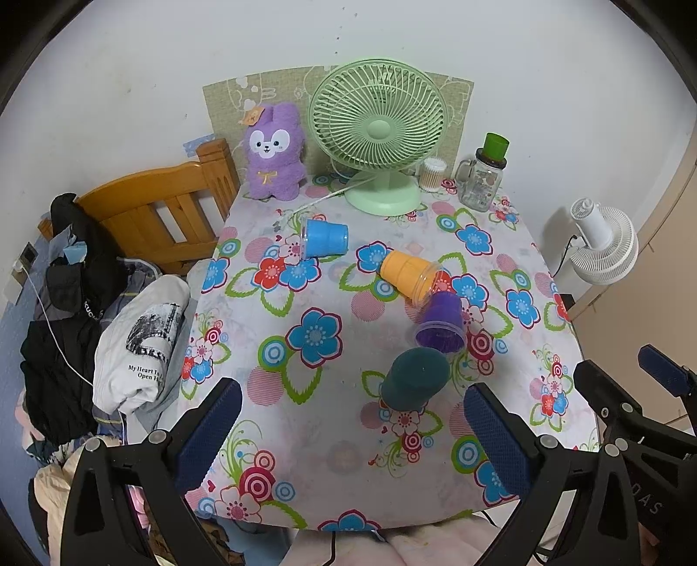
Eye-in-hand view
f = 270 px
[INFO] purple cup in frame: 1
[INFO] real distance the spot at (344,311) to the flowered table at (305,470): 24.6 centimetres
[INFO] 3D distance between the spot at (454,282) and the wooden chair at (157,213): 85.3 centimetres
